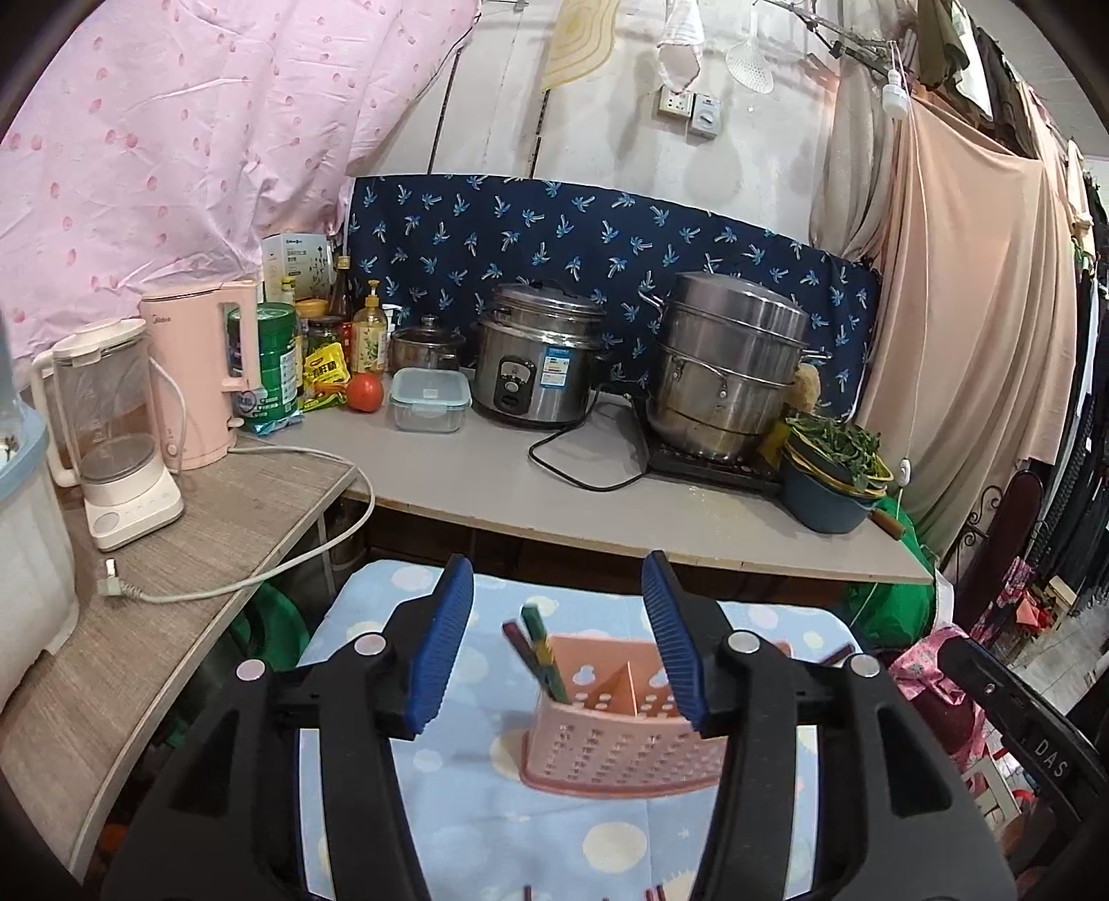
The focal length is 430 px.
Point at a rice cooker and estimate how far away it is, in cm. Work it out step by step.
Position in the image: (540, 336)
Opposite edges: (480, 349), (594, 360)
Size in the image = √((594 - 480)² + (360 - 349)²) = 115 px
Actual size ≈ 22.1 cm
Depth = focal length · actual size / size in the image = 430 · 22.1 / 115 = 82.6 cm
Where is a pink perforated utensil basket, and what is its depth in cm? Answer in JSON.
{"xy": [622, 739], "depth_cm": 22.2}
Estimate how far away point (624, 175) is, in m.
0.952
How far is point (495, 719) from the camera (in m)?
0.327
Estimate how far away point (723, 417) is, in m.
0.704
